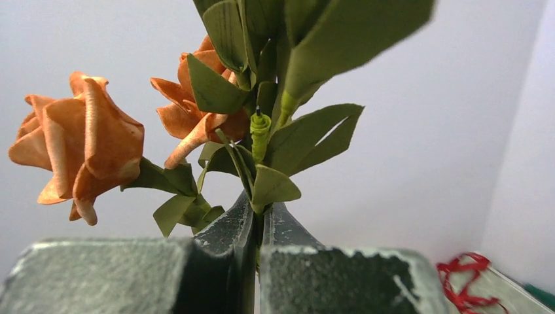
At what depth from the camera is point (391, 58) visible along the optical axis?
0.510 m

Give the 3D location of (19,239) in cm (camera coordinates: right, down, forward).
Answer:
(-44.2, 13.8, 47.9)

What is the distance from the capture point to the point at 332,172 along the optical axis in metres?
0.526

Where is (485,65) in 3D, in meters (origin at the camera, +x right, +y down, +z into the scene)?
(0.440, -0.196, 0.587)

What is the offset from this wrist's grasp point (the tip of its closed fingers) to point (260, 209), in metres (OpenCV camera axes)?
(0.000, 0.002, -0.042)

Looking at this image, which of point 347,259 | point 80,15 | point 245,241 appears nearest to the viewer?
point 347,259

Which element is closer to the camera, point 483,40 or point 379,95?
point 379,95

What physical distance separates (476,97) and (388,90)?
238mm

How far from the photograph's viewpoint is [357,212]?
1.920 feet

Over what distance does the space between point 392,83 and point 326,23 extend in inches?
20.31

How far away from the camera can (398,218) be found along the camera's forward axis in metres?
0.644

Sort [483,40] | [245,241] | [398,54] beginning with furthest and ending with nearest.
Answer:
[483,40] > [398,54] > [245,241]

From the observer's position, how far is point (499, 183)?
2.403 ft

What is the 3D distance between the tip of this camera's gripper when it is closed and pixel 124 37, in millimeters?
399

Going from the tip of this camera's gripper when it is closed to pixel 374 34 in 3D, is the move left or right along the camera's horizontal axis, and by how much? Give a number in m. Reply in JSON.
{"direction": "right", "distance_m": 0.028}

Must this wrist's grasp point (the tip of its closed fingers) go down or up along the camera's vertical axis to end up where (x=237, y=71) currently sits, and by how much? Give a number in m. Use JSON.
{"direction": "up", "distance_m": 0.049}

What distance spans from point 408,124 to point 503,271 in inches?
22.51

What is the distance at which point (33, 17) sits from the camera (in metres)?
0.380

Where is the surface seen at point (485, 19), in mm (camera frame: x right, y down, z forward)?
(413, -274, 552)

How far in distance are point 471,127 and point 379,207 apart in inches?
11.02

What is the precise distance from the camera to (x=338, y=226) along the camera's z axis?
0.578 m

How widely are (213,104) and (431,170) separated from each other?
0.641 metres

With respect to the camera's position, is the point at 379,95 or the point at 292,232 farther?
the point at 379,95

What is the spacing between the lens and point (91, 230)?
0.510 metres

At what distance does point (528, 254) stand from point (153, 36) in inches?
38.31

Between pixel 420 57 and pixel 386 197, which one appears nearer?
pixel 420 57

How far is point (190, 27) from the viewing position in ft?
1.427
